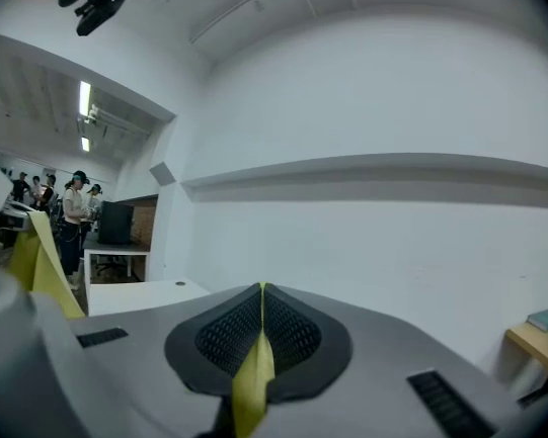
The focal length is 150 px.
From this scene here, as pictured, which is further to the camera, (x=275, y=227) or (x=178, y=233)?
(x=178, y=233)

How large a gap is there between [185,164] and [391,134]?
1.463m

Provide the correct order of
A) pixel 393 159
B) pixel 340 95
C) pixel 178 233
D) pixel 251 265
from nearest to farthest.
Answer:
pixel 393 159 → pixel 340 95 → pixel 251 265 → pixel 178 233

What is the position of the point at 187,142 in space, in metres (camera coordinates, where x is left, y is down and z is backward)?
(0.805, -0.725, -1.216)

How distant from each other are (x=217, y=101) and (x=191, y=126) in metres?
0.353

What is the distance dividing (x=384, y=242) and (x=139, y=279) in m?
3.158

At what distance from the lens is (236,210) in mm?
1040

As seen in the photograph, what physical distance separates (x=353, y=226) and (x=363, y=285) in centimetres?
28.4

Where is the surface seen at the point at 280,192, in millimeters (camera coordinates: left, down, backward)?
(-36, -155, -890)

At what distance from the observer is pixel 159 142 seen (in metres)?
1.225

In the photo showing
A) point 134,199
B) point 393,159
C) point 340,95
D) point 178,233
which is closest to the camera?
point 393,159

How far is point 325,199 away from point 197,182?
39.99 inches

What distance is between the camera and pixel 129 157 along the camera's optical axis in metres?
3.216

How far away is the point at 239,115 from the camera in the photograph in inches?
36.78

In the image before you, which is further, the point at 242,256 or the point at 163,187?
the point at 163,187

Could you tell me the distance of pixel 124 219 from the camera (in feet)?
4.577

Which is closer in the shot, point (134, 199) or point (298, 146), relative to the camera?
point (298, 146)

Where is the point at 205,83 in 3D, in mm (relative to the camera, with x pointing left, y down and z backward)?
(782, -1584, -1309)

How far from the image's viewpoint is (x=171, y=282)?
31.65 inches

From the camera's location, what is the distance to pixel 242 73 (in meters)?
1.023

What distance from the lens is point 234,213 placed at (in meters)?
1.045

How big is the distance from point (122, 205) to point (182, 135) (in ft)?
3.912

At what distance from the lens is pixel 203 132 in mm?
1139
